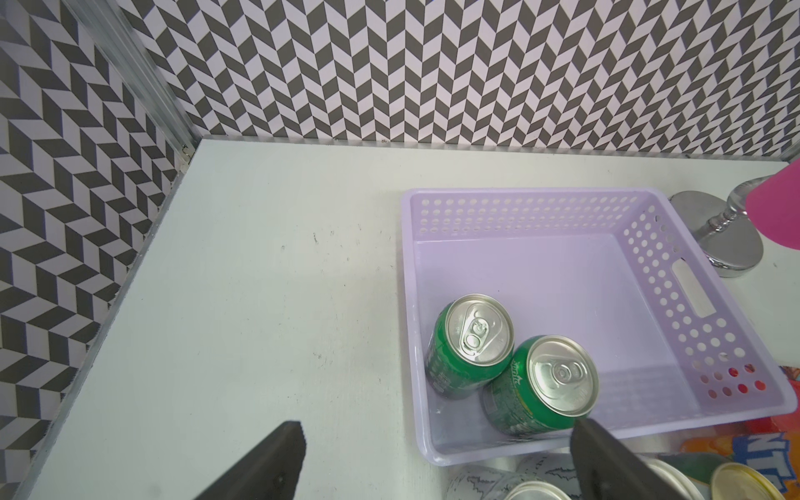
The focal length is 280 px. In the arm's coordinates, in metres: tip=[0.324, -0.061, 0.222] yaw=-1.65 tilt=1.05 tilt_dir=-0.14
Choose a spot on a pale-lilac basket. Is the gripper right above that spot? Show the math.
Pale-lilac basket: at (519, 194)
Spot straight below the gripper: (401, 448)
Offset right in the image ≈ 0.135 m
Offset up in the image ≈ 0.244 m
Image right, in the arm's axes = (cos(yaw), sin(yaw)) = (cos(-1.65), sin(-1.65)) = (-0.079, -0.997)
Image up, in the arm's axes = (-sin(yaw), cos(yaw)) = (0.997, -0.079)
Move = offset right × image right + offset up × image up = 0.135 × (-0.079, -0.997) + 0.244 × (0.997, -0.079) = (0.233, -0.154) m
Target = tip + move = (0.324, -0.061) + (0.233, -0.154) = (0.557, -0.215) m
Distance to move = √(0.233² + (-0.154)²) = 0.279 m
Lined up (within 0.02 m)? 0.279 ≥ 0.02, so no
